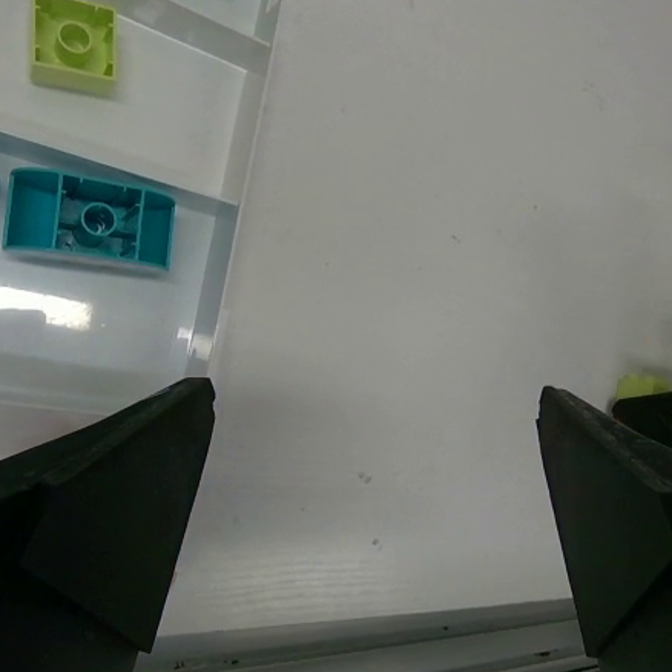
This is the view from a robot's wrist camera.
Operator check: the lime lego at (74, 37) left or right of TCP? left
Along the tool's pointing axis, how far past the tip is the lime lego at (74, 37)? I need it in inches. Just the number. 6.8
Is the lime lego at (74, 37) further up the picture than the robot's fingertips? yes
